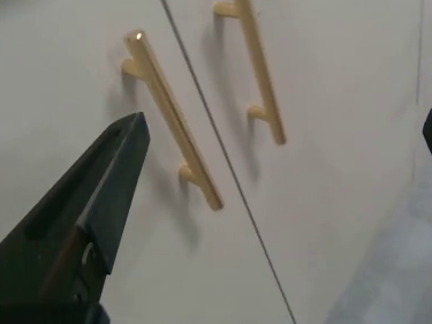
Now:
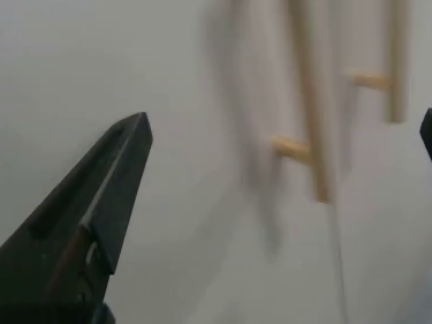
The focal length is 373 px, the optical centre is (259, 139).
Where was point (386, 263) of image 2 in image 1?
[316, 243]
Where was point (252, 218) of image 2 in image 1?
[168, 223]
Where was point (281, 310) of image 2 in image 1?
[208, 285]
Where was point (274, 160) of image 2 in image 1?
[180, 179]
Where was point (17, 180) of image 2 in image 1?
out of view
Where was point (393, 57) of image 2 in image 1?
[268, 100]
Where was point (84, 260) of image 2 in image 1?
on the gripper
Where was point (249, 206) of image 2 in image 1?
[164, 215]
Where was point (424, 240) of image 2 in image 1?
[359, 220]
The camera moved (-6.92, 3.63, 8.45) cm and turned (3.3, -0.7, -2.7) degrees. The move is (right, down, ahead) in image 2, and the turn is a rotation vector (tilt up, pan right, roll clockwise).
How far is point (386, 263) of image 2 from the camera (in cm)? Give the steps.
Match in image 1: (316, 243)
Lens distortion: small
With the camera's turn undone = (316, 243) rotated by (-3.3, 0.7, 2.7) degrees = (316, 270)
Shift in x = 316 − 386 = -70 px
Pixels from centre = 316 − 259 = 57 px
Depth = (focal length × move right − pixels from centre × move ahead) / shift = (373 × (-6.92) − 57 × 8.45) / (-70) = (-2581.16 − 481.65) / (-70) = -3062.81 / (-70) = 43.8 cm
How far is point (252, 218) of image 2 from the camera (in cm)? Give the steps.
Match in image 1: (168, 223)
Lens distortion: small
With the camera's turn undone = (168, 223) rotated by (-3.3, 0.7, 2.7) degrees = (167, 241)
Shift in x = 167 − 252 = -85 px
Pixels from centre = 167 − 259 = -92 px
Depth = (focal length × move right − pixels from centre × move ahead) / shift = (373 × (-6.92) − (-92) × 8.45) / (-85) = (-2581.16 − (-777.4)) / (-85) = -1803.76 / (-85) = 21.2 cm
